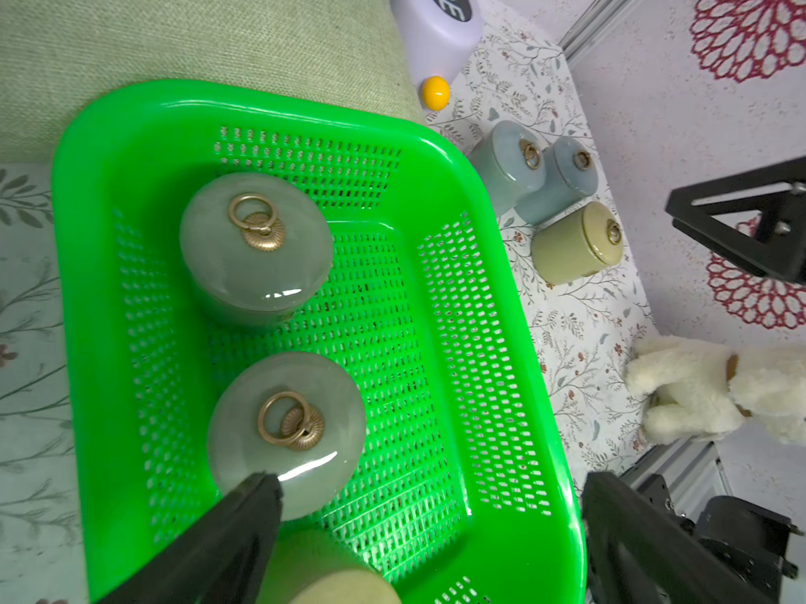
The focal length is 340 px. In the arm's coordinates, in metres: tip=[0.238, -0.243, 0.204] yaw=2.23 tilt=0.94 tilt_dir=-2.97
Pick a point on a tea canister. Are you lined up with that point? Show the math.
Tea canister: at (254, 233)
Spot straight below the gripper: (336, 459)
Gap right in the picture ≈ -0.054 m
Gap up in the picture ≈ 0.105 m
Picture right, in the arm's axes = (cos(yaw), sin(yaw)) = (cos(2.23), sin(2.23)) = (-0.612, 0.790)
Picture up, in the arm's axes = (-sin(yaw), cos(yaw)) = (-0.790, -0.612)
Move = gap right × picture right + gap up × picture up = -0.054 × (-0.612, 0.790) + 0.105 × (-0.790, -0.612) = (-0.050, -0.107) m
New position = tip + move = (0.238, -0.243) + (-0.050, -0.107) = (0.188, -0.350) m
Length of the move = √((-0.050)² + (-0.107)²) = 0.118 m
Lined up (within 0.02 m)? 0.118 ≥ 0.02, so no
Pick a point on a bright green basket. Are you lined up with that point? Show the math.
Bright green basket: at (455, 508)
Spot straight below the gripper: (336, 459)
Gap right in the picture ≈ 0.139 m
Gap up in the picture ≈ -0.054 m
Picture right, in the arm's axes = (cos(yaw), sin(yaw)) = (cos(2.23), sin(2.23)) = (-0.612, 0.790)
Picture up, in the arm's axes = (-sin(yaw), cos(yaw)) = (-0.790, -0.612)
Move = gap right × picture right + gap up × picture up = 0.139 × (-0.612, 0.790) + (-0.054) × (-0.790, -0.612) = (-0.042, 0.143) m
New position = tip + move = (0.238, -0.243) + (-0.042, 0.143) = (0.196, -0.100) m
Length of the move = √((-0.042)² + 0.143²) = 0.149 m
Lined up (within 0.02 m)? 0.149 ≥ 0.02, so no
